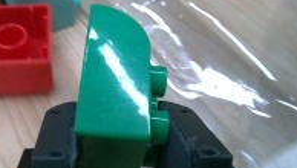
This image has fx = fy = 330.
the green brick seen at [115, 101] observed depth ... 9 cm
the spot at [89, 141] distance to camera ... 8 cm
estimated 3D distance, the spot at [215, 145] to the spot at [89, 141] ... 3 cm
